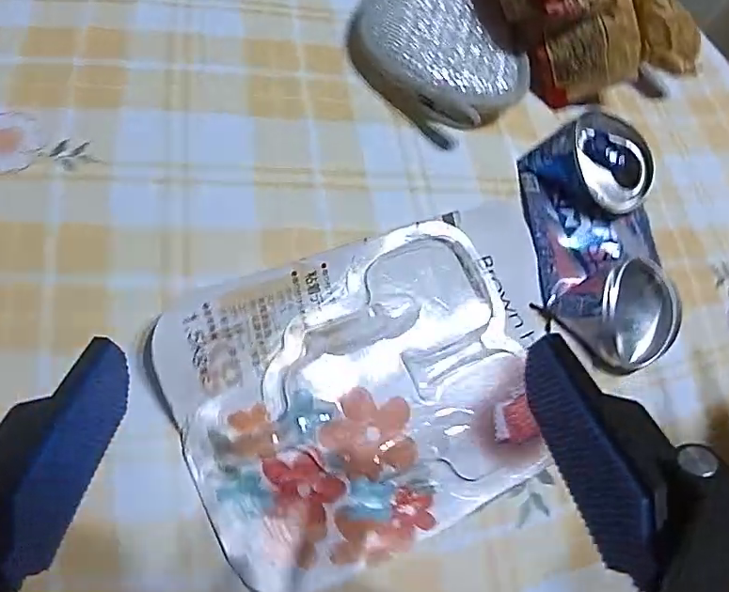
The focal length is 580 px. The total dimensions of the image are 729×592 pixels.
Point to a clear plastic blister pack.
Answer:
(349,399)

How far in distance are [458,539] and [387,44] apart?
0.219 meters

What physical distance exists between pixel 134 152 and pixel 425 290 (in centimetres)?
12.5

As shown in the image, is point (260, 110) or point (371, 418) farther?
point (260, 110)

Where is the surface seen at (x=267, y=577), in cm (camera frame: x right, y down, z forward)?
(-2.9, 9.2, 16.9)

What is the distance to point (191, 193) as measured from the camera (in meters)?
0.212

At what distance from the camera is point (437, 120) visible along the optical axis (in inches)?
10.52

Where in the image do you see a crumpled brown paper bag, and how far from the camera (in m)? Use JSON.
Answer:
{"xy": [594, 14], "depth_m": 0.273}

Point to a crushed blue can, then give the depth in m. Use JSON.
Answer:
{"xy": [598, 240], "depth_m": 0.266}

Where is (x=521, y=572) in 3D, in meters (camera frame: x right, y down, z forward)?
(0.060, 0.108, 0.198)

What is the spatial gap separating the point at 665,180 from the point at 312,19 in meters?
0.231

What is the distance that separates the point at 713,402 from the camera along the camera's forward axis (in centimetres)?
26.4

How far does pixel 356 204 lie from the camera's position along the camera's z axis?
0.237 meters

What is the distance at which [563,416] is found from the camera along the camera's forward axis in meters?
0.099

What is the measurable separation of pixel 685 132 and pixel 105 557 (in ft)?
1.327

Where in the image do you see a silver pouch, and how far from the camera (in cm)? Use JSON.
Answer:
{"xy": [434, 42], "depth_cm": 26.7}

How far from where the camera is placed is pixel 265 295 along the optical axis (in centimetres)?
19.7

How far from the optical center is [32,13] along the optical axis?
21.5cm

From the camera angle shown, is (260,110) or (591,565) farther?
(260,110)

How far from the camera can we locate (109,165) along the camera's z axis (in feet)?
0.669

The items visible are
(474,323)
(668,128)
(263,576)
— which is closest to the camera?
(263,576)
